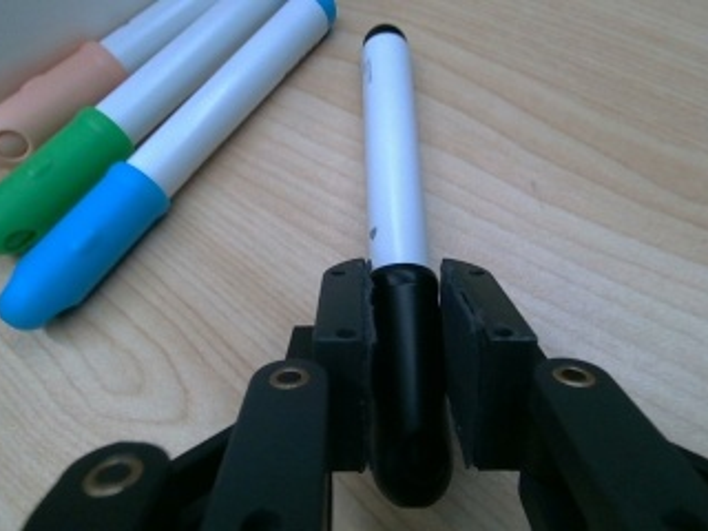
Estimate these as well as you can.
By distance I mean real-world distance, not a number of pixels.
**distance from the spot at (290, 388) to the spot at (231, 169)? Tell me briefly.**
Around 9.2 cm.

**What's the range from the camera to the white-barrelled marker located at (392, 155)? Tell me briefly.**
Somewhere near 11.2 cm.

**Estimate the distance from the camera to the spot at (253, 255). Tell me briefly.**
It's about 12.9 cm away.

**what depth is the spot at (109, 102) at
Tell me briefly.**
Roughly 13.6 cm.

